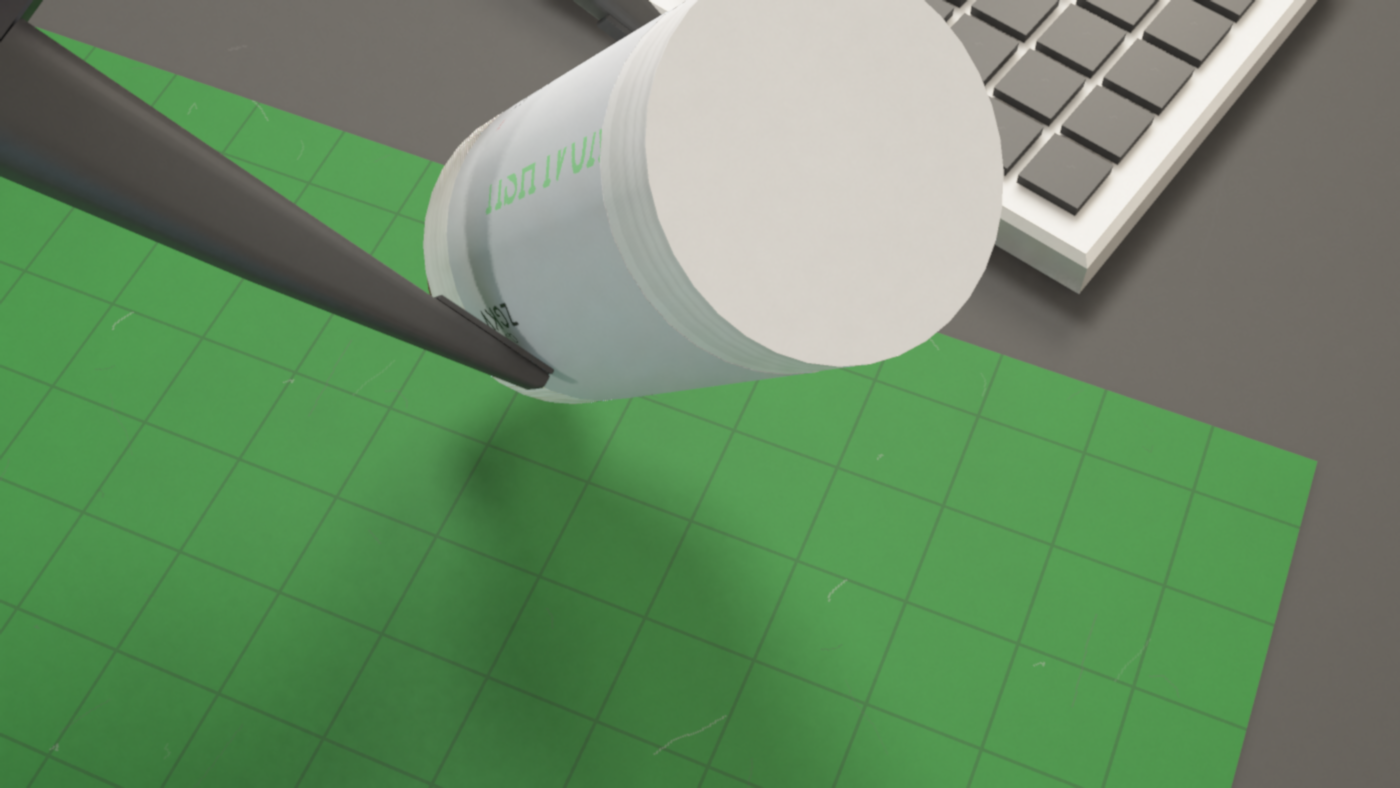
### In this image, which is closer: the spot at pixel (464, 603) or the spot at pixel (567, 272)?
spot at pixel (567, 272)

### depth from camera for the spot at pixel (798, 305)
Give it in centimetres. Number only.
23.0

### How far off is the bottle at pixel (728, 199) from whoever took this picture in centimetres? Number only.
22.6

### Which is nearer to the camera, would you say: the spot at pixel (1295, 502) or the spot at pixel (668, 147)?
spot at pixel (668, 147)

### Of the two, the spot at pixel (804, 155) and the spot at pixel (847, 545), which one is farther back?
spot at pixel (847, 545)

### How far is the spot at pixel (1295, 502) from the bottle at pixel (728, 199) in centimetres? Number only.
19.1

### need distance the spot at pixel (668, 147) to the spot at pixel (567, 272)
Give it in centimetres. Number only.
3.7

